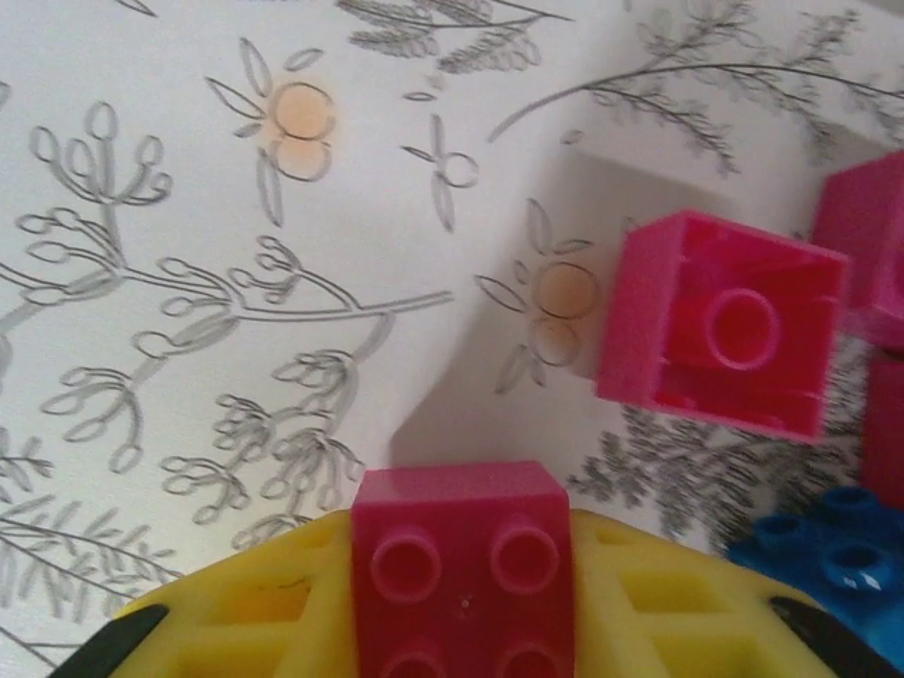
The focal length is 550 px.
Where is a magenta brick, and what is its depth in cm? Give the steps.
Position in the image: (862, 208)
Edges: (858, 167), (858, 335)
Size in the image = 335 - 167 = 168 px
Actual size: about 3.3 cm
Distance = focal length * actual size / size in the image = 550 * 3.3 / 168 = 10.8 cm
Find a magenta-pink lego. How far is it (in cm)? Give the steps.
Position in the image: (726, 307)
Edges: (704, 419), (746, 227)
Size in the image = sqrt((746 - 704)^2 + (419 - 227)^2) = 197 px
Actual size: about 3.1 cm
Distance = focal length * actual size / size in the image = 550 * 3.1 / 197 = 8.7 cm
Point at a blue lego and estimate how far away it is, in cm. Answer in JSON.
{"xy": [839, 551], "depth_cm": 9.2}
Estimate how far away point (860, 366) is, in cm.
11.7
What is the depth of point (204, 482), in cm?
9.3
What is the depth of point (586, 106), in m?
0.11
